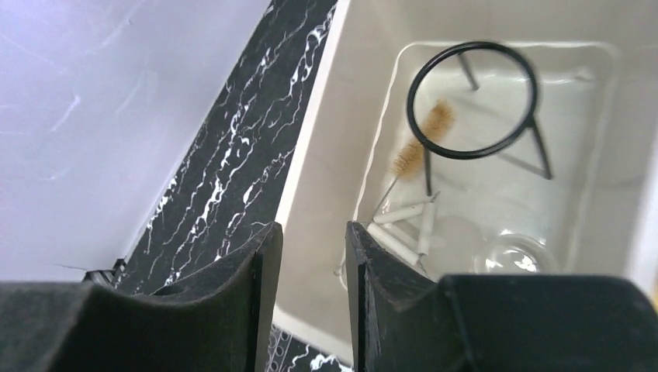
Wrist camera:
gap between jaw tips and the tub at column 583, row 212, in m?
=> Distance from the claw tips to the tub is estimated at 0.234 m.
